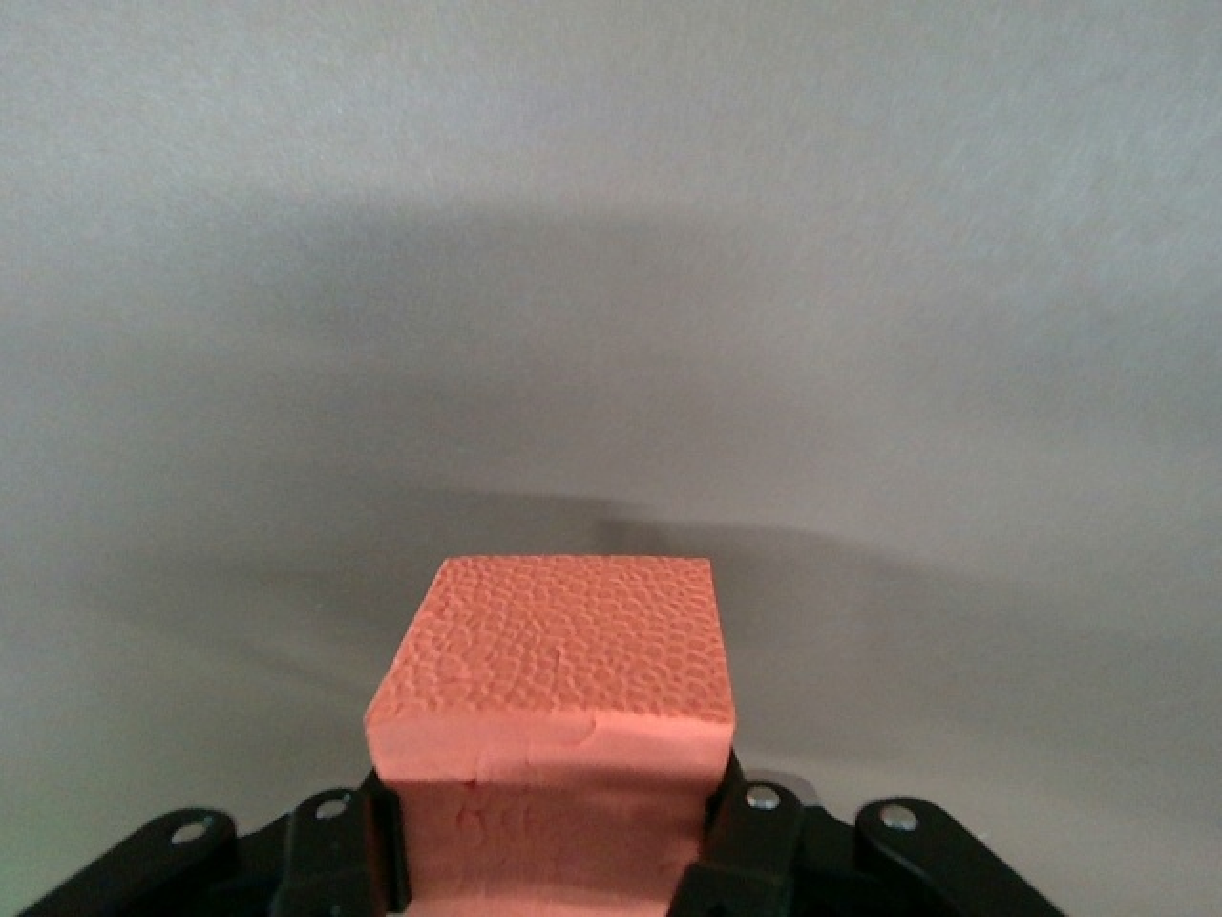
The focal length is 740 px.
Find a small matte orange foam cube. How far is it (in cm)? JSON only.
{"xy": [548, 721], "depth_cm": 11.4}
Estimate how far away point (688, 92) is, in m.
0.182
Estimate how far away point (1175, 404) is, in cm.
18.2
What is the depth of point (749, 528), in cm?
21.5
